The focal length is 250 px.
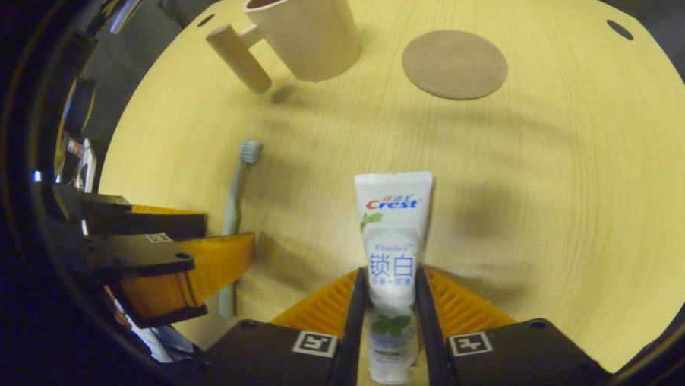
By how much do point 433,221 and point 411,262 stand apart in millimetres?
35

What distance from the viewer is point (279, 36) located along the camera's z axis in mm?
128

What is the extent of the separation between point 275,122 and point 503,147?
17.8 cm

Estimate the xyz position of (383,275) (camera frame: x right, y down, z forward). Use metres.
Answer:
(0.020, 0.051, 0.124)

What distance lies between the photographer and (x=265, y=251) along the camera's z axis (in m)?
0.176

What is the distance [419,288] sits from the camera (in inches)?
4.59

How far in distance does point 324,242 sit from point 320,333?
89 millimetres

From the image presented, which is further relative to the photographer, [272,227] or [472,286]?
[272,227]

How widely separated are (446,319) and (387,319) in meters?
0.043

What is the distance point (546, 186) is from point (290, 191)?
0.179 metres

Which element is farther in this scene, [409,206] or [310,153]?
[310,153]

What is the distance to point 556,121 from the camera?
119 millimetres

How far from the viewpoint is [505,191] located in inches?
5.04

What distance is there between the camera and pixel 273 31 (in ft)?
0.404

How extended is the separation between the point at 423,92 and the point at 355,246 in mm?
133

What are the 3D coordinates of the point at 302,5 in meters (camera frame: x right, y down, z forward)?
(-0.032, -0.122, 0.102)

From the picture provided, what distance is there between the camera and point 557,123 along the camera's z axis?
0.118 metres

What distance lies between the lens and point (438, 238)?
139 millimetres

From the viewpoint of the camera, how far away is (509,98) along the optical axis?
0.133 meters

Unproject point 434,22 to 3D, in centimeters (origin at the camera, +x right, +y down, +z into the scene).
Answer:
(7.6, -18.0, 16.1)

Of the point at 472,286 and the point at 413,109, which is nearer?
the point at 472,286
